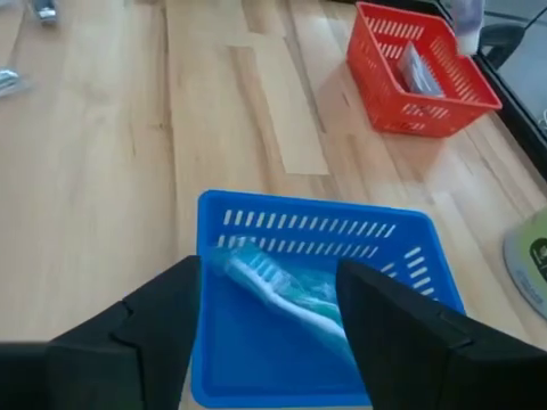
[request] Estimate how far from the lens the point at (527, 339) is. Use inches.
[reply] approx. 11.5 inches
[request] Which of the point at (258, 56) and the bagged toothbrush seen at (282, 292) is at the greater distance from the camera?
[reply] the point at (258, 56)
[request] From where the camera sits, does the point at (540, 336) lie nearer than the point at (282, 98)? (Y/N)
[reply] Y
